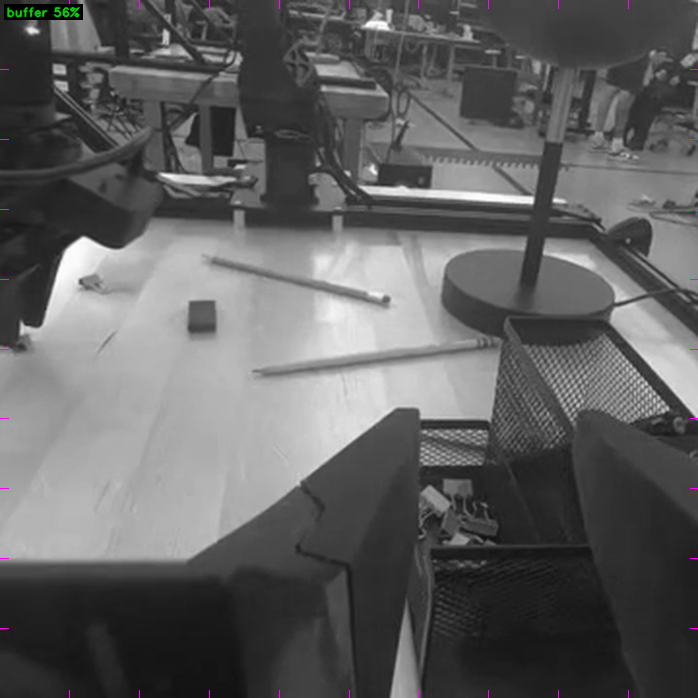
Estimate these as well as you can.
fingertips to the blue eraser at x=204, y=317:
41.4 centimeters
